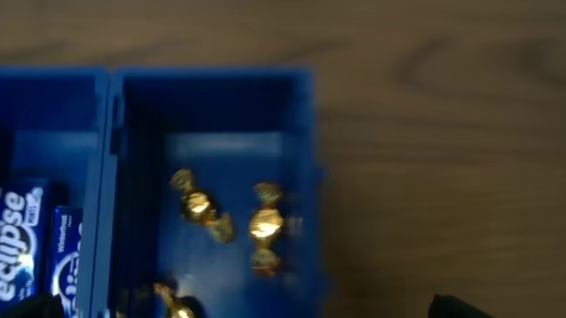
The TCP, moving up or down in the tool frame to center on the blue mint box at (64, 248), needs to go 6.5 cm down.
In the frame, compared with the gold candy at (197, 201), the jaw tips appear lower.
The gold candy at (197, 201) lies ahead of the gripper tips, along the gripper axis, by 13.8 cm.
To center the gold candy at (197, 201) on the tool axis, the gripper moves 3.6 cm to the left and 5.9 cm down.
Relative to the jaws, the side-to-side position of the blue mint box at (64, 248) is 10.6 cm to the left.
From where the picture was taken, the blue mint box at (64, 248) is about 21.9 cm away.
